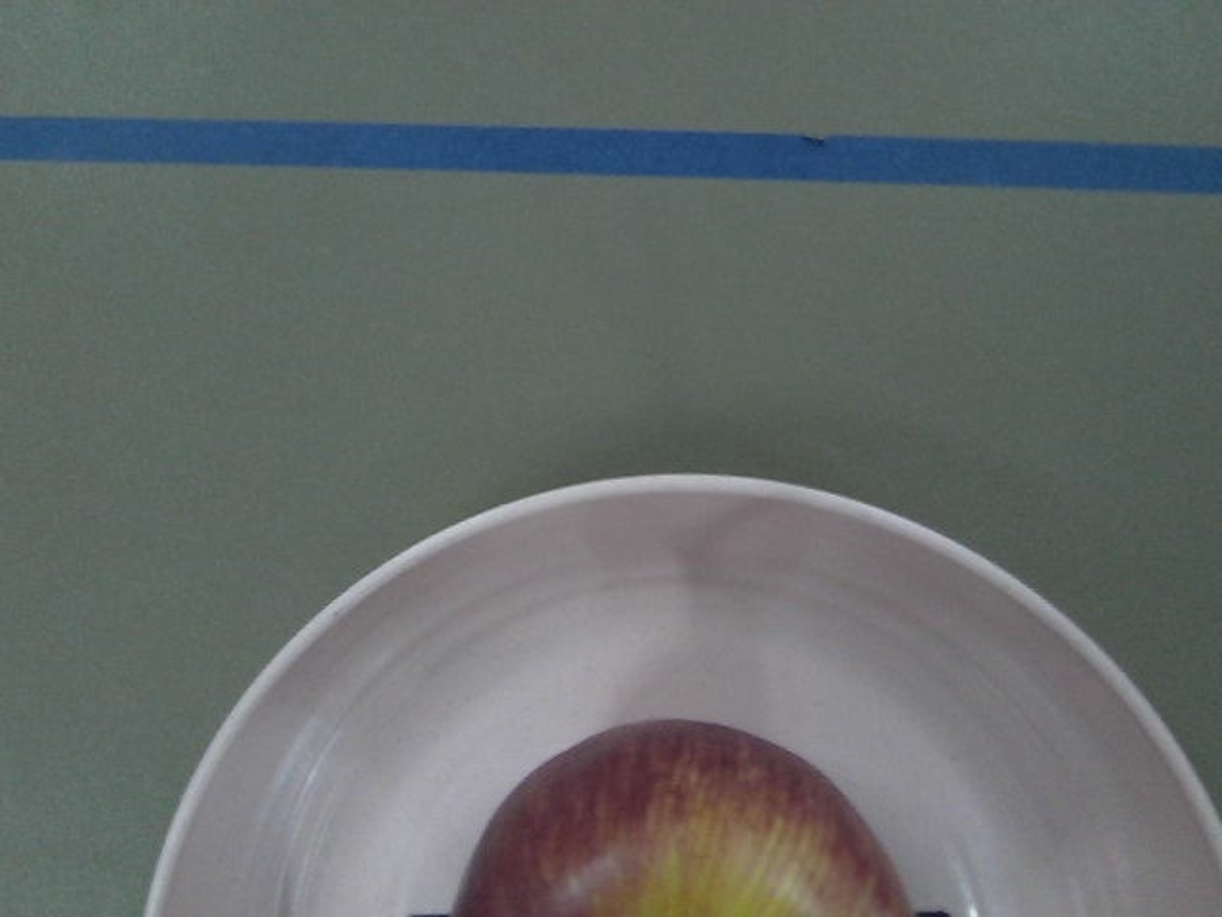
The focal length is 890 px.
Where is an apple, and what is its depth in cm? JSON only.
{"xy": [659, 816], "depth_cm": 12.3}
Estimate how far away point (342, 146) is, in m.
0.192
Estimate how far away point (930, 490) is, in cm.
18.5
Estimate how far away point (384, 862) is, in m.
0.181
